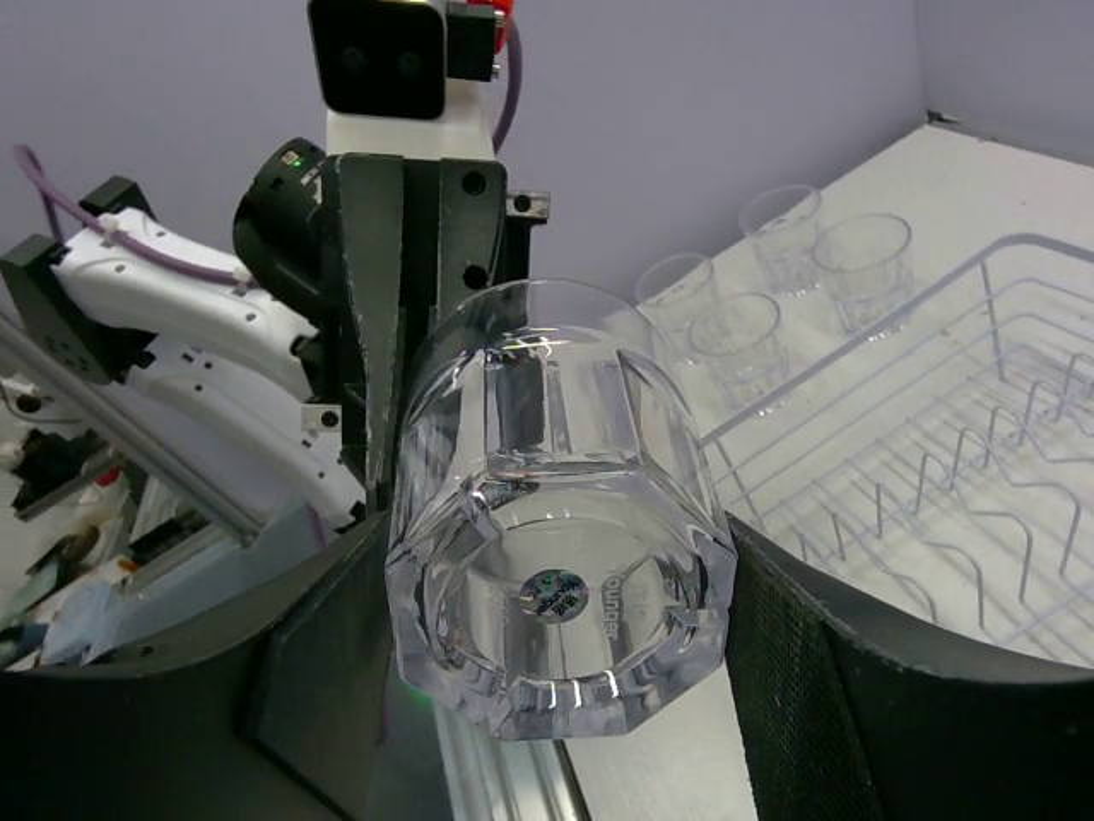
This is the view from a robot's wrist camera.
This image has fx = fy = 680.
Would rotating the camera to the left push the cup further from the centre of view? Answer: yes
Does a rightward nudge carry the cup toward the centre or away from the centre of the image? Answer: away from the centre
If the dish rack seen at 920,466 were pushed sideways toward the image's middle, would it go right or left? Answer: left
